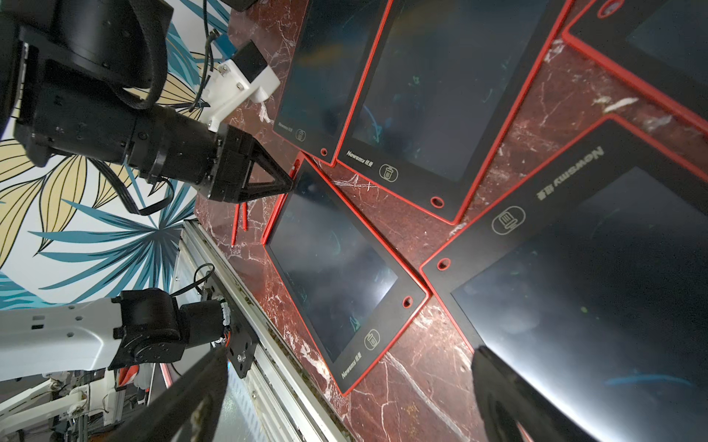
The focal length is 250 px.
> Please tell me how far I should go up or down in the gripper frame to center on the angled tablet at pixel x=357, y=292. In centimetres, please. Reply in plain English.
You'd move 8.3 centimetres down.
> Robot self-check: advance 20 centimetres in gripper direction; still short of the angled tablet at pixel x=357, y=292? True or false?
false
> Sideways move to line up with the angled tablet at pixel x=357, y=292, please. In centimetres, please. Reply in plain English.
Approximately 0.8 centimetres right.
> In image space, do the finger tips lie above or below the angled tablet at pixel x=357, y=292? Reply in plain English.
In the shot, the finger tips are below the angled tablet at pixel x=357, y=292.
